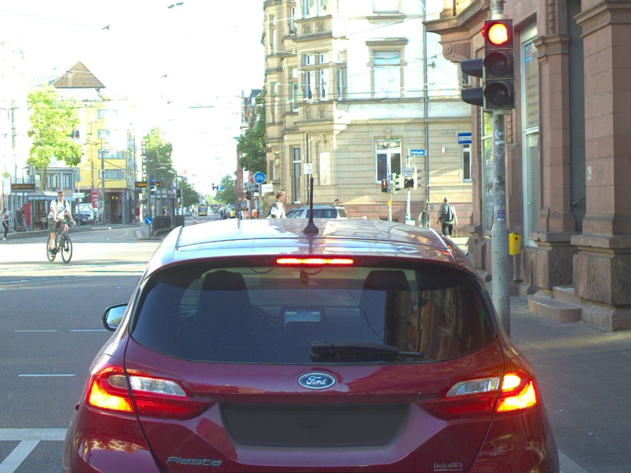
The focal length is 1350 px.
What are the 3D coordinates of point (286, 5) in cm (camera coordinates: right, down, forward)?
(-165, -1323, 7767)

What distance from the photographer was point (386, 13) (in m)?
62.6

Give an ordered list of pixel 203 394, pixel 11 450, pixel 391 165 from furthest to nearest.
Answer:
pixel 391 165
pixel 11 450
pixel 203 394

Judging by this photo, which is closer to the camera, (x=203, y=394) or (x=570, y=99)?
(x=203, y=394)

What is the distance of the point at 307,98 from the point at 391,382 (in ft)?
217

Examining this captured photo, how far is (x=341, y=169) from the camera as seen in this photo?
6304 cm

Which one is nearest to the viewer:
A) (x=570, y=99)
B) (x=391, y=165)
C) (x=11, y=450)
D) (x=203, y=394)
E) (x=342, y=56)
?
(x=203, y=394)

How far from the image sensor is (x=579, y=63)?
56.6ft

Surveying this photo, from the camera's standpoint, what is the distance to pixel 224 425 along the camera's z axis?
4211 mm

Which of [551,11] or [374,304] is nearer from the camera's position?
[374,304]

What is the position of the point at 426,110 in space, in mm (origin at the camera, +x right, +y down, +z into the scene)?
(5111, -5787, 62519)

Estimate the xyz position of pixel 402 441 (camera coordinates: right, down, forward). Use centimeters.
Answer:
(27, 62, 413)

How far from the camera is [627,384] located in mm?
10821

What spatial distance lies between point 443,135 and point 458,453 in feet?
193

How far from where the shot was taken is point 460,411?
166 inches

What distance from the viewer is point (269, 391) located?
13.6 ft

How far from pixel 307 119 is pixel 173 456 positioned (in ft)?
215

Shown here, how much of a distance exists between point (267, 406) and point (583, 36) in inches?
551

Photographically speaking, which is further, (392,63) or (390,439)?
(392,63)

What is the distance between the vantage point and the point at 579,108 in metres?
17.3

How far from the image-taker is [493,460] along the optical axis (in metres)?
4.26

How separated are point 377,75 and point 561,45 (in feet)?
149

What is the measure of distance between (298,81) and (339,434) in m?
66.1
